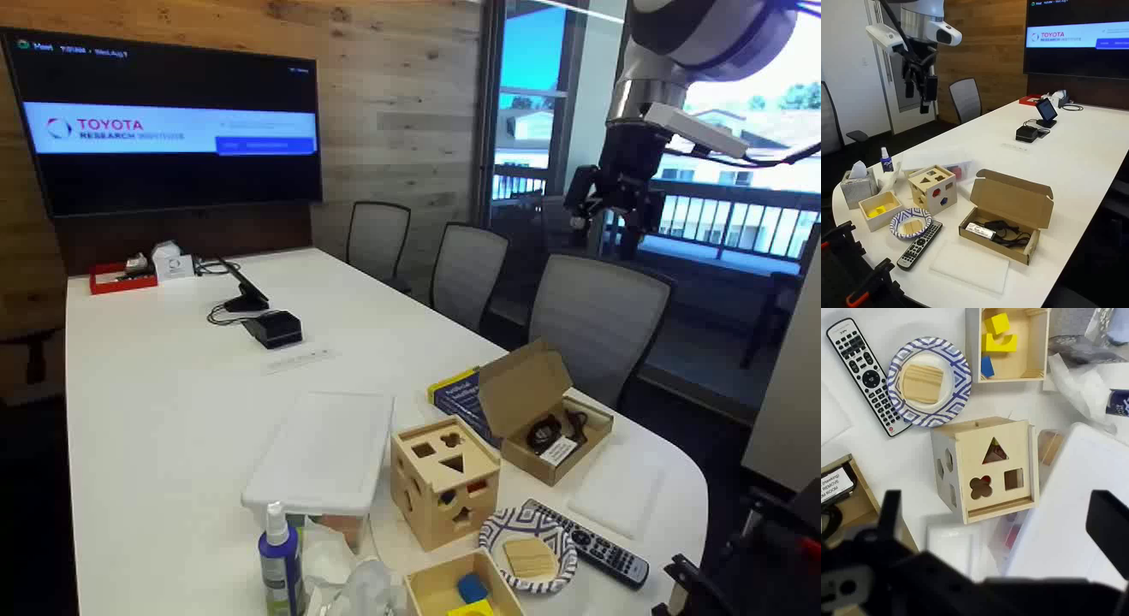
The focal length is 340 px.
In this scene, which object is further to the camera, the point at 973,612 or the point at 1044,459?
the point at 1044,459

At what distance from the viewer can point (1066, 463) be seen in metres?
0.64

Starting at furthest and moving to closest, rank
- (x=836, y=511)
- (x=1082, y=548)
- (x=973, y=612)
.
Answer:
(x=1082, y=548) > (x=836, y=511) > (x=973, y=612)

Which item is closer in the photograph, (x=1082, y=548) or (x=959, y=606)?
(x=959, y=606)

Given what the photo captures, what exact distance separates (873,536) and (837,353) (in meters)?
0.51

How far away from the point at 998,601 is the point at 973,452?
0.47 metres

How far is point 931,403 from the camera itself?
2.061 ft

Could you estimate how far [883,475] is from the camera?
0.63 m

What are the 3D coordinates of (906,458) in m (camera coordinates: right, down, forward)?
(-0.130, -0.006, 0.638)

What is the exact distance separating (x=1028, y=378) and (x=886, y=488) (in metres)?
0.33

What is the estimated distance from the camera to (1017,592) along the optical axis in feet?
0.31

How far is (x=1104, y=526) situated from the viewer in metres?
0.15

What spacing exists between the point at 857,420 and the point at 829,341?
0.448 ft

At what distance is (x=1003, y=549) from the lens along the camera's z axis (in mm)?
701

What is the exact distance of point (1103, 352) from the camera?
0.61 m

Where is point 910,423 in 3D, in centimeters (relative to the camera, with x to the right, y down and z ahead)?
(-11.4, -6.9, 60.8)

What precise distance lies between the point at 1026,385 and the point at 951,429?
0.20m

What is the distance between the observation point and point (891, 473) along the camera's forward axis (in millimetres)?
634

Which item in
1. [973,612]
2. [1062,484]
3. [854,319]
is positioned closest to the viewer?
[973,612]

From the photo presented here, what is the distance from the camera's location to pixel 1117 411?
0.69 metres

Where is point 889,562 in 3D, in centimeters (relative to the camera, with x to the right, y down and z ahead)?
(-2.4, 2.8, 9.5)

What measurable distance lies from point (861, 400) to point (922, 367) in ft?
0.40

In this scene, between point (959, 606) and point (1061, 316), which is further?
point (1061, 316)
